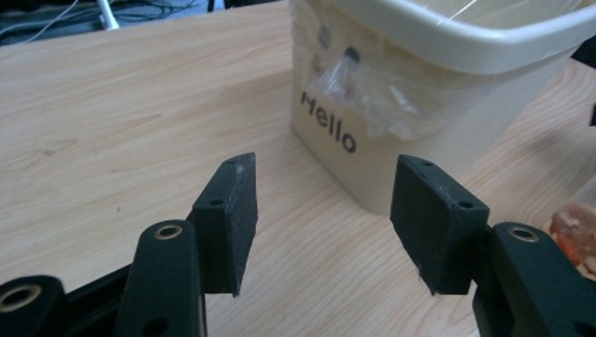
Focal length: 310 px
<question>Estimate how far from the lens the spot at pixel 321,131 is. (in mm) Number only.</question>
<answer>243</answer>
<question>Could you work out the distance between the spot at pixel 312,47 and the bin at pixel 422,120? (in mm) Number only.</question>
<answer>92</answer>
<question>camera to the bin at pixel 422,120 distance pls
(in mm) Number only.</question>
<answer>159</answer>
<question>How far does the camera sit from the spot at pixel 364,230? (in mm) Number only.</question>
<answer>227</answer>
